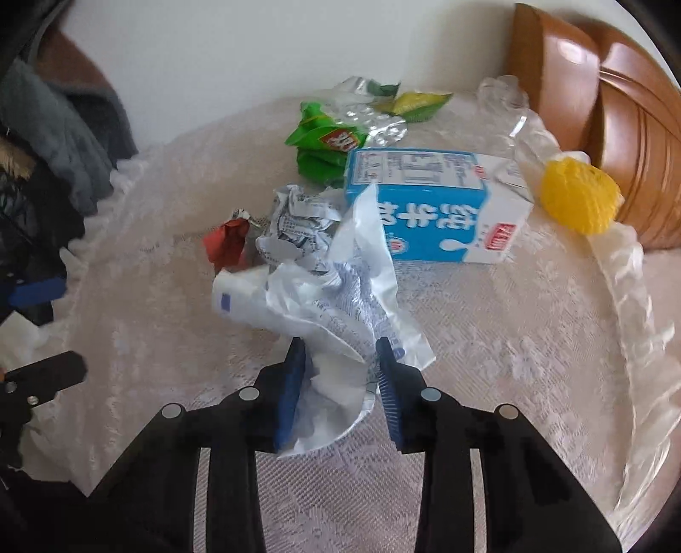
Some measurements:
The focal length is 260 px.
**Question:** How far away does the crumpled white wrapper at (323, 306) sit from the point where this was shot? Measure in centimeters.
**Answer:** 11.8 cm.

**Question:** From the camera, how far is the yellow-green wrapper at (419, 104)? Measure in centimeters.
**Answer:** 24.0 cm.

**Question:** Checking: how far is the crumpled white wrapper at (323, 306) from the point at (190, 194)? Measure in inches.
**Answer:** 9.4 in.

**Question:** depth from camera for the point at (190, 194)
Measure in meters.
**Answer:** 0.253 m.

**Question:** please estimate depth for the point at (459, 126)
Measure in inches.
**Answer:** 9.8 in.

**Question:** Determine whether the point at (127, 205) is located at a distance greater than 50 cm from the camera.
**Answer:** No.

